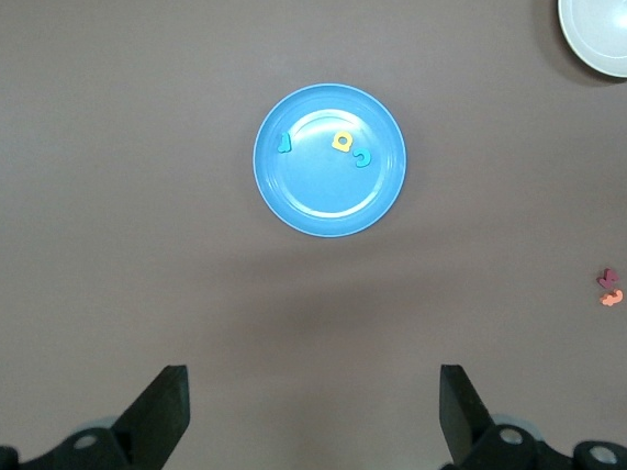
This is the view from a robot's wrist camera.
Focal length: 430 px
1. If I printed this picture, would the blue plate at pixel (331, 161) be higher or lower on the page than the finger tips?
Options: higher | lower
higher
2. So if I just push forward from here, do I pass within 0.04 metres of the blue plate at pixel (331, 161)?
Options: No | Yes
No
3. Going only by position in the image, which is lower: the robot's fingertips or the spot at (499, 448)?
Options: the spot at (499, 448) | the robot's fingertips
the spot at (499, 448)
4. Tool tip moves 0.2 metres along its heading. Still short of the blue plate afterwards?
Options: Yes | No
Yes
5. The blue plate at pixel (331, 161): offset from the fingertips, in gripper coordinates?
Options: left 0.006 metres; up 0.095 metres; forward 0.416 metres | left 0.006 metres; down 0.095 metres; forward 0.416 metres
left 0.006 metres; up 0.095 metres; forward 0.416 metres
